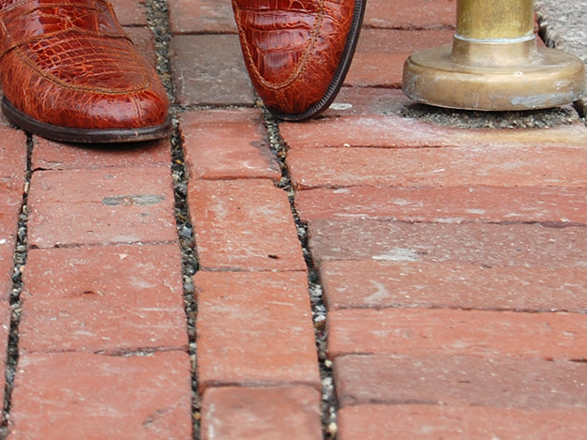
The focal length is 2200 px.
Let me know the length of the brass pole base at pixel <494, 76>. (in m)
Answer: 0.12 m
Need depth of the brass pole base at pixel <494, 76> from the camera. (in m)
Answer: 1.40 m
